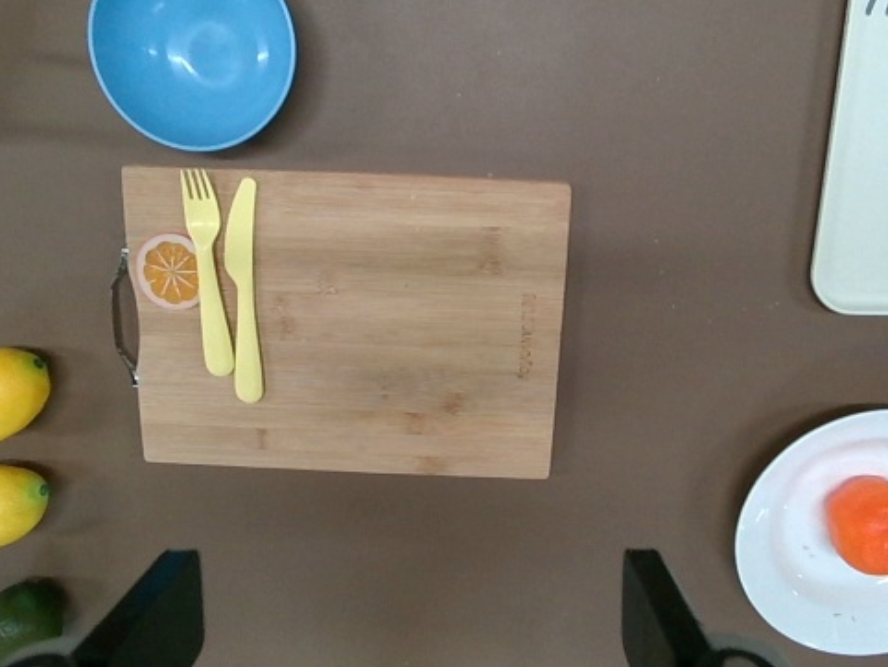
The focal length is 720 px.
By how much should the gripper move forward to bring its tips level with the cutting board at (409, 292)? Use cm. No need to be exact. 38 centimetres.
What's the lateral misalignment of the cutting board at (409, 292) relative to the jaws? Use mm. Left: 27 millimetres.
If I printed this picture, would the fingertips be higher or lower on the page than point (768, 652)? Higher.
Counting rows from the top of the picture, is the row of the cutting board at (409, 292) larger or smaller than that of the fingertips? Smaller.
